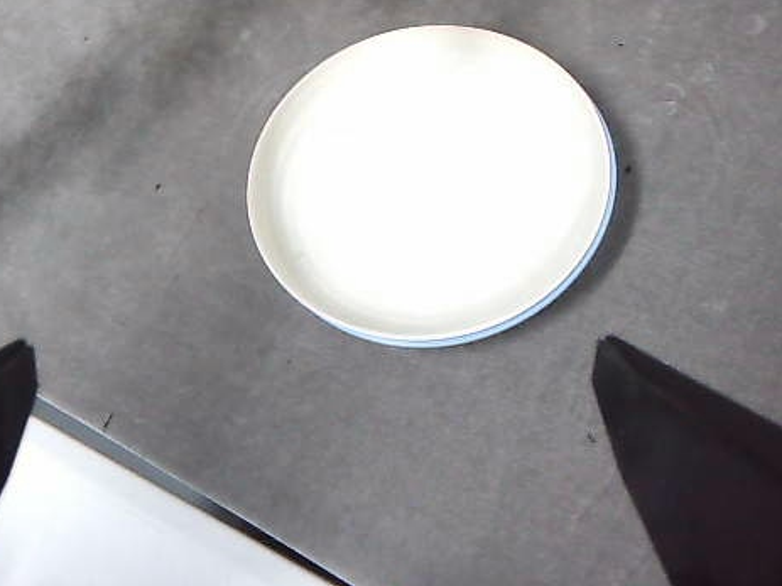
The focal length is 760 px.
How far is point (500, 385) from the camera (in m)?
0.39
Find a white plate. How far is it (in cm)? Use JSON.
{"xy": [431, 183], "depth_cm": 45.1}
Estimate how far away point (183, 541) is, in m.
0.40
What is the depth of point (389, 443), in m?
0.39
